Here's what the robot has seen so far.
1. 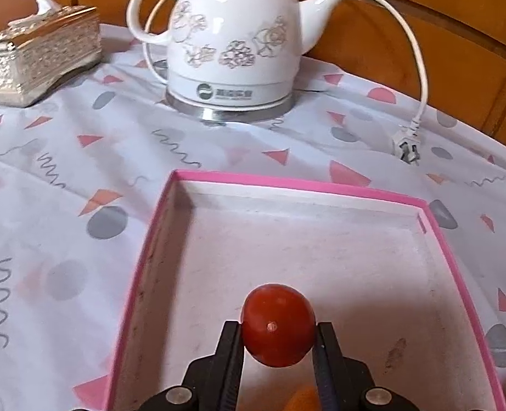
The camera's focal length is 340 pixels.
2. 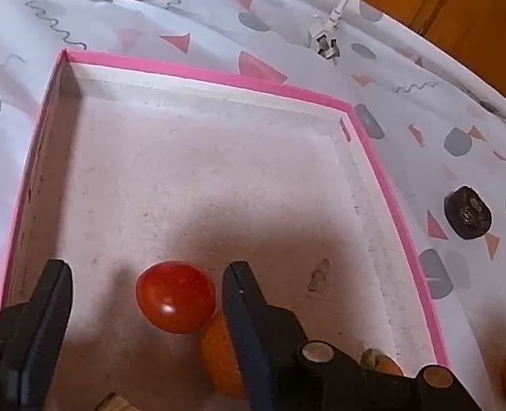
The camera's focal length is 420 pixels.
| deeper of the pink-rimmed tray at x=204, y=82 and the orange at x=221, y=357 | pink-rimmed tray |
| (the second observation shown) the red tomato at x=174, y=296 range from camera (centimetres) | 15 |
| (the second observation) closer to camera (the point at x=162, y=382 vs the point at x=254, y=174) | point at x=162, y=382 |
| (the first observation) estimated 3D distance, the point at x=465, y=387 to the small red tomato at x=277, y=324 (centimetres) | 14 |
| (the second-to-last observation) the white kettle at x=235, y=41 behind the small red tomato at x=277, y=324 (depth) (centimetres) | 18 |
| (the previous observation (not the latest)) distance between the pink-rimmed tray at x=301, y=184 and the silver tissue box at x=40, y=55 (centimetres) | 37 |
